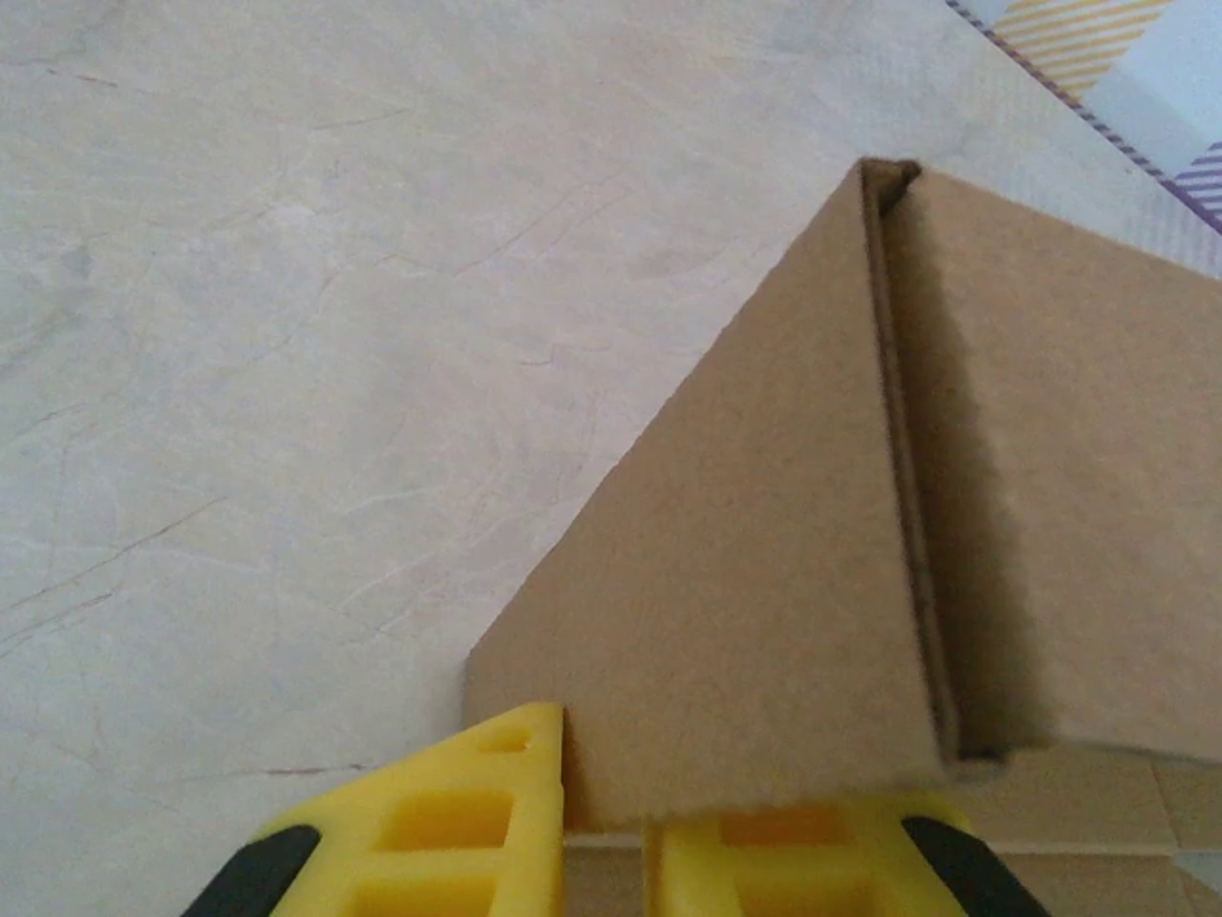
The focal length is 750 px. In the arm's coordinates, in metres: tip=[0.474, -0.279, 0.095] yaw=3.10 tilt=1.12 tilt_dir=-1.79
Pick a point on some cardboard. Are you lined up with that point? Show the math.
Cardboard: pixel (905, 543)
Where the gripper would land, going straight down: (606, 744)
Error right in the image ≈ -0.004 m
Error up in the image ≈ -0.004 m
Image right, in the arm's axes = (cos(yaw), sin(yaw)) = (cos(3.10), sin(3.10)) = (-0.999, 0.042)
Image up, in the arm's axes = (-sin(yaw), cos(yaw)) = (-0.042, -0.999)
Move = error right × image right + error up × image up = -0.004 × (-0.999, 0.042) + (-0.004) × (-0.042, -0.999) = (0.004, 0.004) m
New position = tip + move = (0.474, -0.279) + (0.004, 0.004) = (0.478, -0.275) m
Distance to move = √(0.004² + 0.004²) = 0.006 m
Lined up (within 0.02 m)? 0.006 < 0.02, so yes
